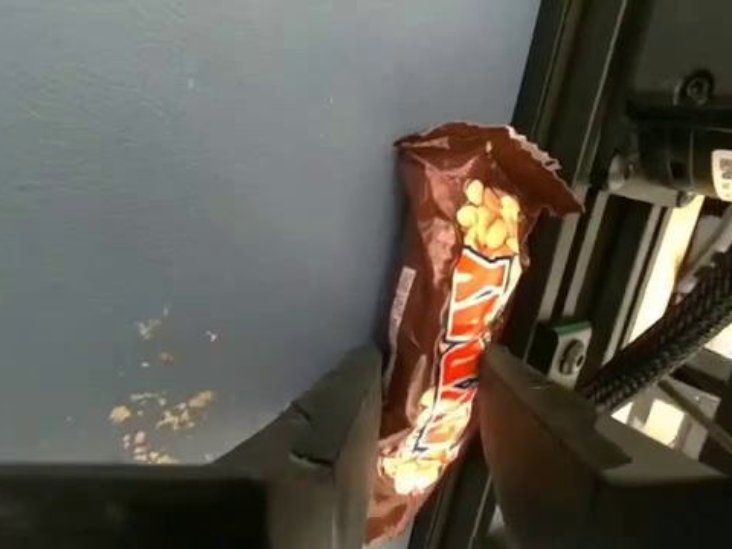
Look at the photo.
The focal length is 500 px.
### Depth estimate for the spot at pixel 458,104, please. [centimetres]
9.4 centimetres

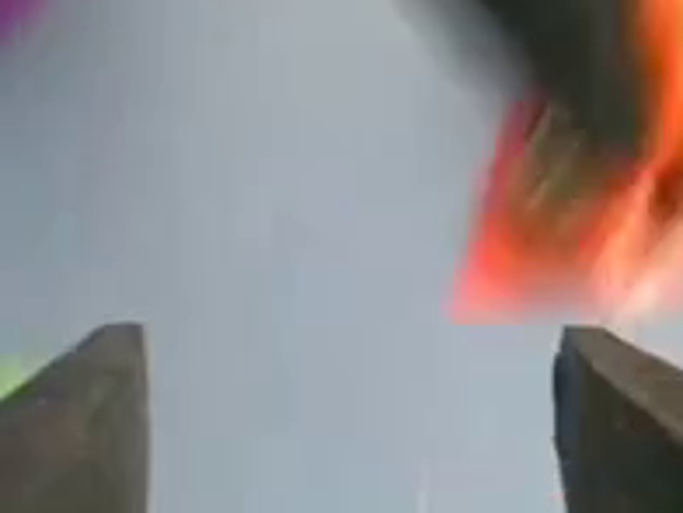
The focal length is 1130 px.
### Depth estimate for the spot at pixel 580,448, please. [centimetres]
10.1 centimetres

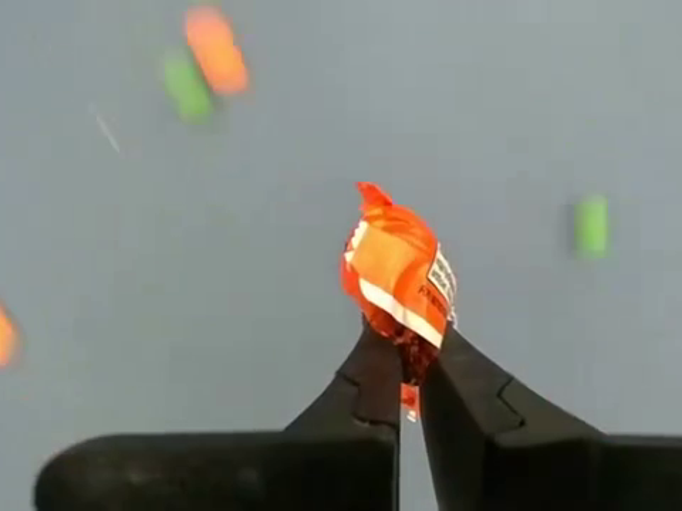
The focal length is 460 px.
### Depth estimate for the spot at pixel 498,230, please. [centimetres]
16.9 centimetres

